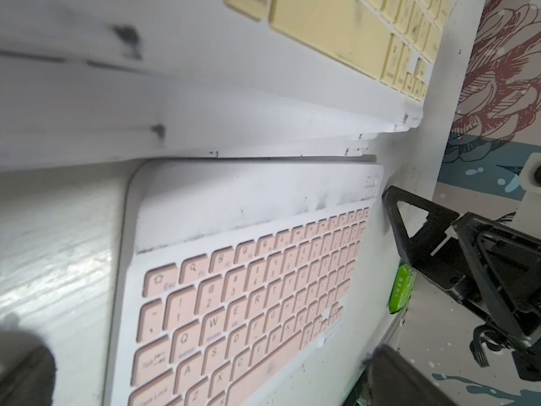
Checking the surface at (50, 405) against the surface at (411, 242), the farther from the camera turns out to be the surface at (411, 242).
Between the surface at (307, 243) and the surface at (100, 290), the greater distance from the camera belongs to the surface at (307, 243).
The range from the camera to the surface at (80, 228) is 8.7 centimeters.
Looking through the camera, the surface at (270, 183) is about 15.4 centimeters away.
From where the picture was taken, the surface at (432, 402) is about 8.3 centimeters away.
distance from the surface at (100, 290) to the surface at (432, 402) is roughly 9.4 centimeters
